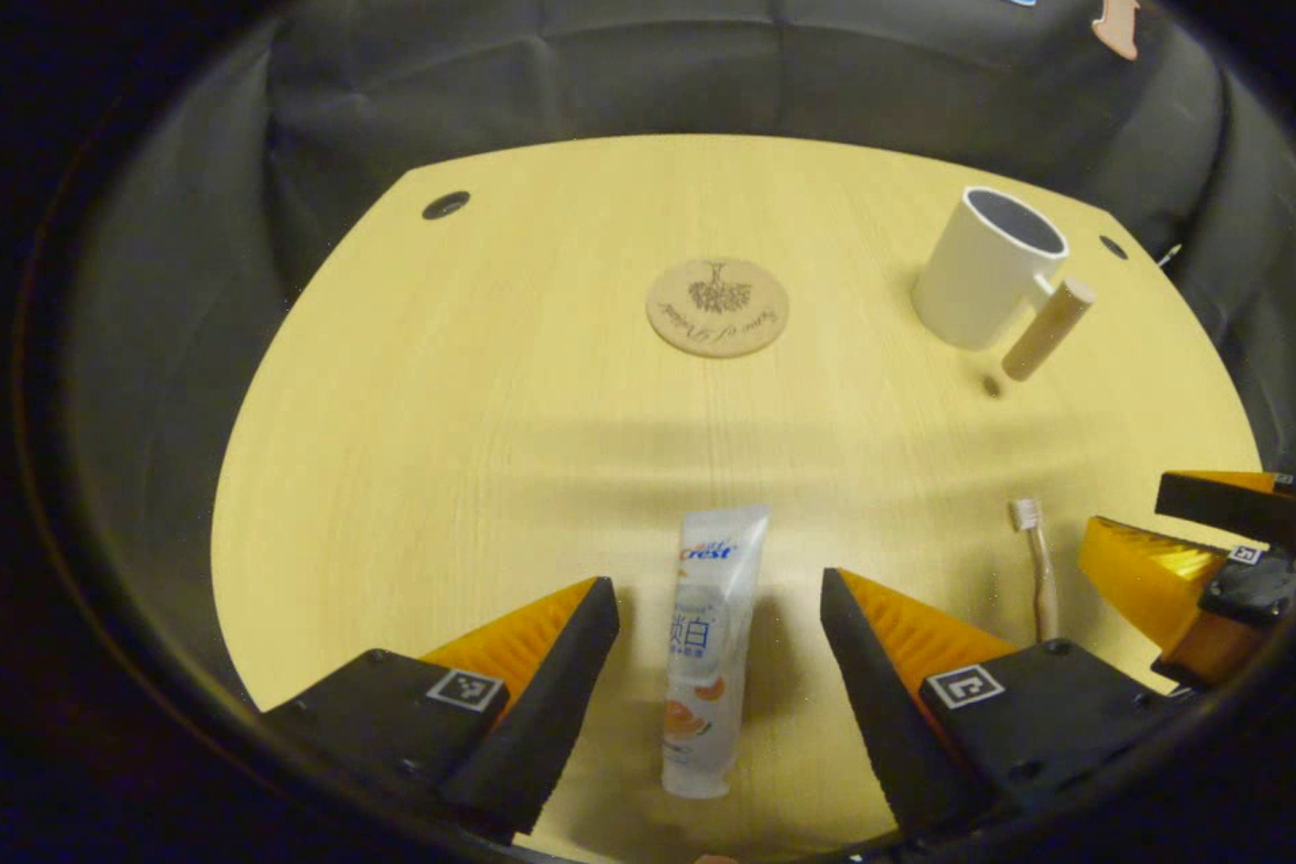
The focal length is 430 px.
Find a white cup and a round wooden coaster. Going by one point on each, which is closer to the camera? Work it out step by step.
White cup: at (999, 254), depth ≈ 21.5 cm
Round wooden coaster: at (716, 299), depth ≈ 29.5 cm
Comparison: 21.5 < 29.5
Answer: white cup
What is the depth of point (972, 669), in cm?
6.3
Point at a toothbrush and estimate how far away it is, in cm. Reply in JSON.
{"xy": [1024, 509], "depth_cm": 20.3}
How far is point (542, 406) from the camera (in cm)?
23.9
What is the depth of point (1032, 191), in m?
0.50
